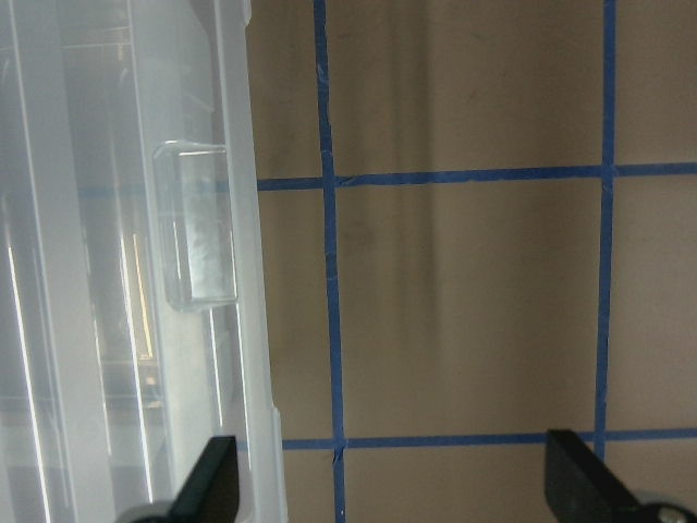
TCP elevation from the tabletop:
29.0 cm.
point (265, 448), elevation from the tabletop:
17.9 cm.
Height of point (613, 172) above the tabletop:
0.0 cm.
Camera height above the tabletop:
44.2 cm.
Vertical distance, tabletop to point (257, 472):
18.0 cm.
